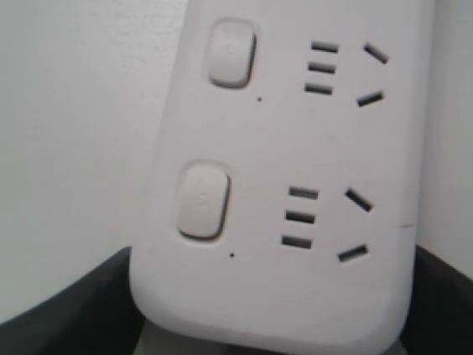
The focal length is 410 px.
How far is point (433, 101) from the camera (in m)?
0.143
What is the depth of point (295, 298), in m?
0.093
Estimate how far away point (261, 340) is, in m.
0.092
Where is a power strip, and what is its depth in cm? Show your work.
Location: (285, 294)
Opposite edges: (153, 162), (419, 183)
Size in pixels = sqrt((419 - 153)^2 + (183 - 162)^2) = 267 px
True size ≈ 6.5 cm
Distance = focal length * true size / size in pixels = 410 * 6.5 / 267 = 10.0 cm
